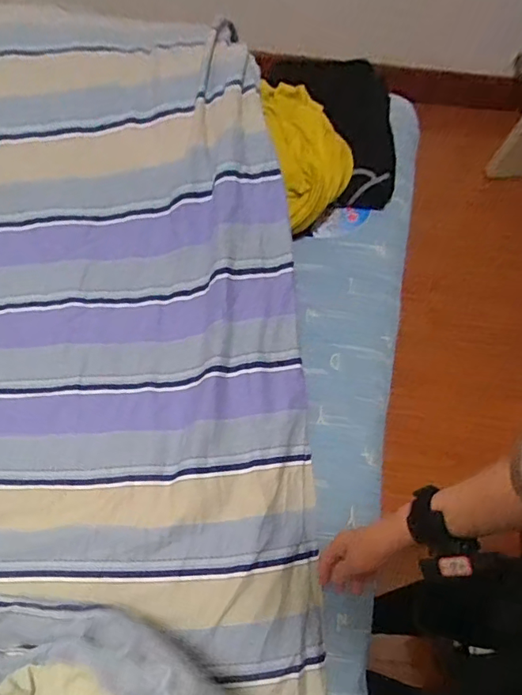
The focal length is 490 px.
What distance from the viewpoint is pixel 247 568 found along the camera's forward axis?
1.986ft

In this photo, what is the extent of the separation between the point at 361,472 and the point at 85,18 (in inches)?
38.05

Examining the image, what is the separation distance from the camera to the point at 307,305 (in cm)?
88.4

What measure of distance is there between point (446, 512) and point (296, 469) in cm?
24.7

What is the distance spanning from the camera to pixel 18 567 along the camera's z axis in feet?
1.85

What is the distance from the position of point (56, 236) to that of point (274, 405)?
17.56 inches

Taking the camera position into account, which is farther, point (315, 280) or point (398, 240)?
point (398, 240)

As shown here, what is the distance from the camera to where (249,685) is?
0.54 meters

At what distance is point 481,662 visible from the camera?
1.362 ft

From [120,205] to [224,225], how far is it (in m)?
0.18

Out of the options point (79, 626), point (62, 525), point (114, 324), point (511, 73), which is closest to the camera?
point (79, 626)

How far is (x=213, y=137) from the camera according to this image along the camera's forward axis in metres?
0.84

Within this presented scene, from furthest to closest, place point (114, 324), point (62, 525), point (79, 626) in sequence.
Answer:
point (114, 324), point (62, 525), point (79, 626)

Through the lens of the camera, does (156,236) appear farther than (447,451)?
No

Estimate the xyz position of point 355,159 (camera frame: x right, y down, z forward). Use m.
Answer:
(0.140, -0.287, 0.995)

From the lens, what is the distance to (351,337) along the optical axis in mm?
887

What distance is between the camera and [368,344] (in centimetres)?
89.3

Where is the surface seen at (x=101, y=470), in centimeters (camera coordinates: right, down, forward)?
(-22.7, 17.6, 64.9)

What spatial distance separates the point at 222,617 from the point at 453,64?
2.05 meters

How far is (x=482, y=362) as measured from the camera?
1614mm

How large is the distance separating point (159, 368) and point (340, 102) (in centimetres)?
66.7

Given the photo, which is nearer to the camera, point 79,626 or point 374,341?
point 79,626

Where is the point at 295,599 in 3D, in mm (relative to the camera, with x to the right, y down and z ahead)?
(50, 343, 616)
